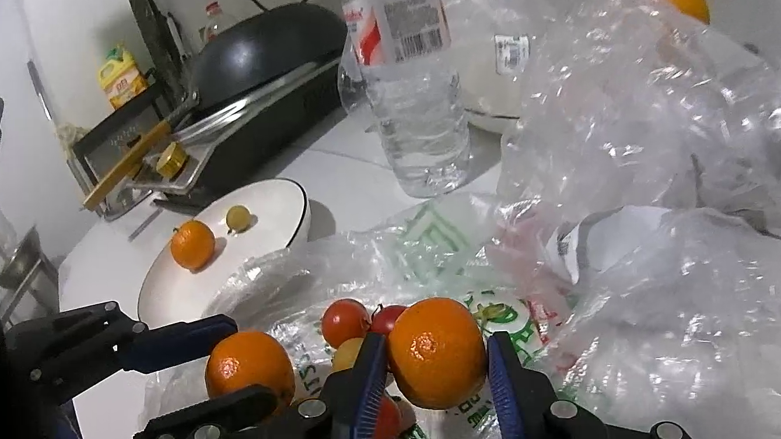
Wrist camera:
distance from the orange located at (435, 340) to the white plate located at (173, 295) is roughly 0.268 m
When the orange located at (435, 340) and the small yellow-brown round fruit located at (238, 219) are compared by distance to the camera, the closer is the orange.
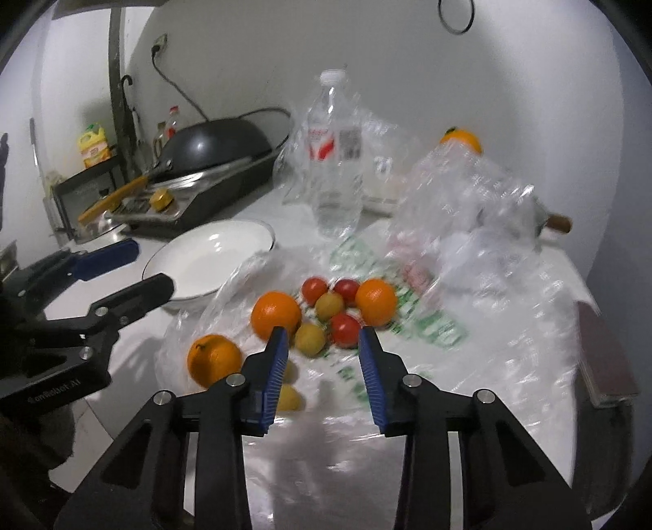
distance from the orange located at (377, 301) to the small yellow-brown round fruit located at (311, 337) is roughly 0.060 m
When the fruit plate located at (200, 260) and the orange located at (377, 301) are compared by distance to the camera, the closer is the orange.
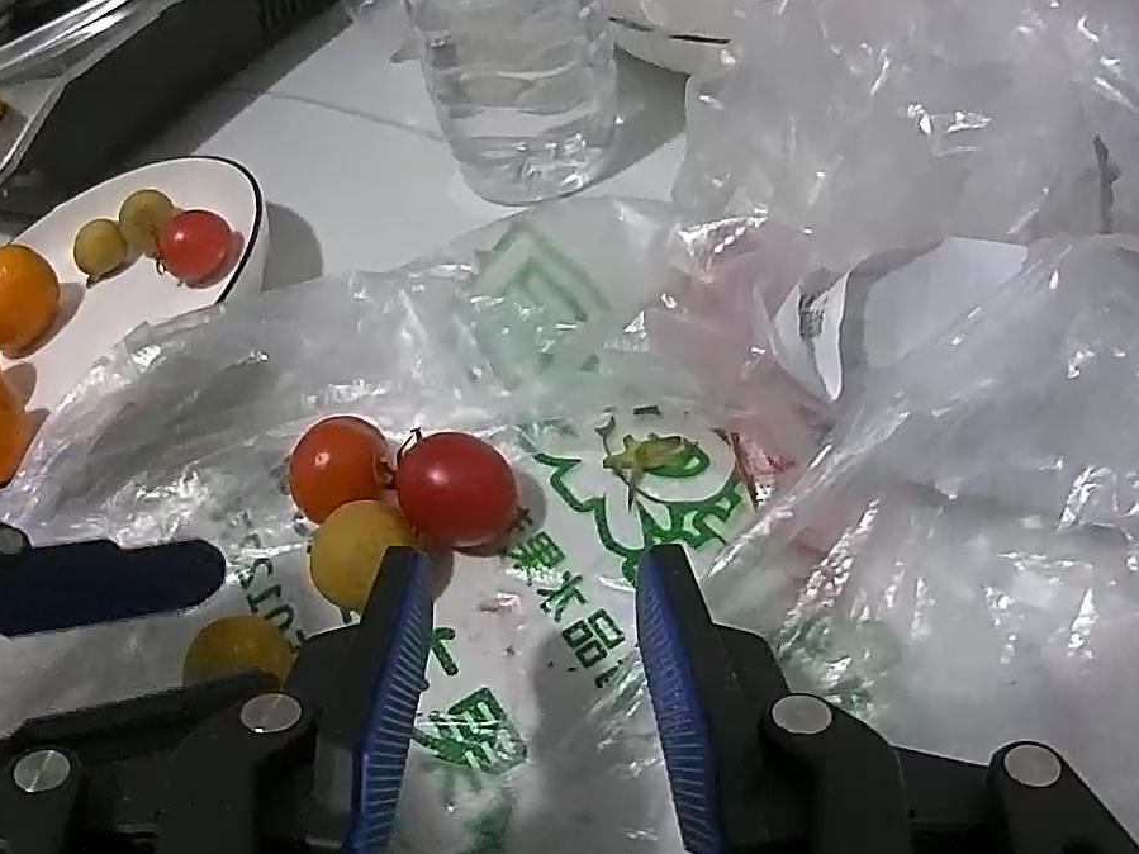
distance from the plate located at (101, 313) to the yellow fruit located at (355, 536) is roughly 0.185 m
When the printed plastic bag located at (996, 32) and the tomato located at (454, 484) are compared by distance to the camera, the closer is the printed plastic bag.
